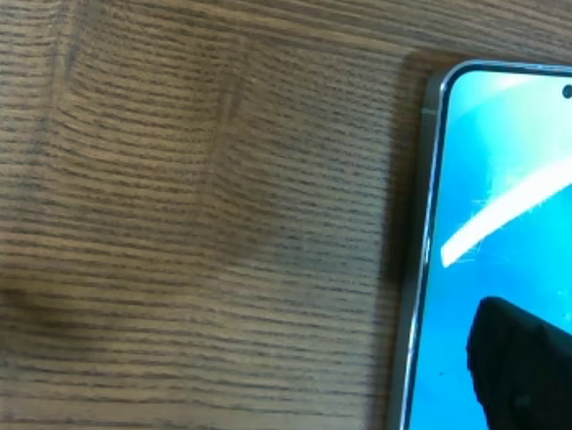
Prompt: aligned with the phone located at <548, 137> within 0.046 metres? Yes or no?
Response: no

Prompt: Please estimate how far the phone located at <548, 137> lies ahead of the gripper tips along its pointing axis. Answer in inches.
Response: 1.9

